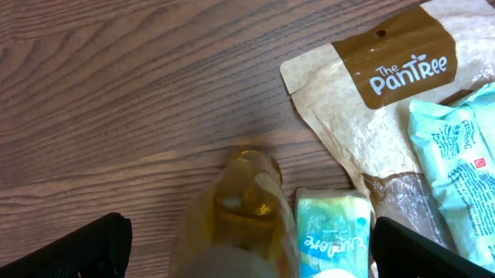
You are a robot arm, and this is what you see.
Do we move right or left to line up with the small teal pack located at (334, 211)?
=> right
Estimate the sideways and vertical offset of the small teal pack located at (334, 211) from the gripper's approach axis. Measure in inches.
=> 2.4 in to the right / 1.9 in down
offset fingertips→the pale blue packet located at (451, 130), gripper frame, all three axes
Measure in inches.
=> 4.7 in to the right / 0.5 in up / 2.4 in forward
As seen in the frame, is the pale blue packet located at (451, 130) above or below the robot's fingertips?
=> above
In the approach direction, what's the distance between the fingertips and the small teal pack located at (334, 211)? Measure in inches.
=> 2.5 in
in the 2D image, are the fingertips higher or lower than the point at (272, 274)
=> higher
